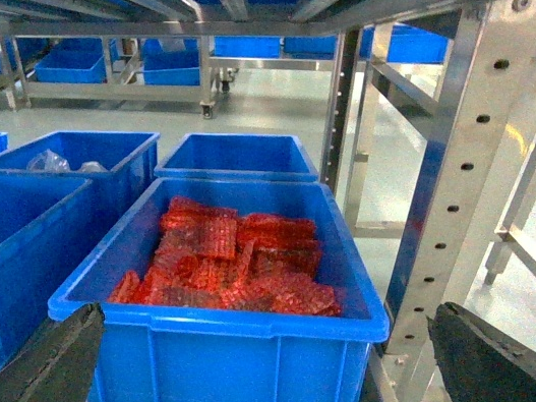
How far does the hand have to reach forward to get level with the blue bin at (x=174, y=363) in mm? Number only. 227
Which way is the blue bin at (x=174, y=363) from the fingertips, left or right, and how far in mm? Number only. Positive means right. -70
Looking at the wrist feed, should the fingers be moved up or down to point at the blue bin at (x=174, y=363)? down
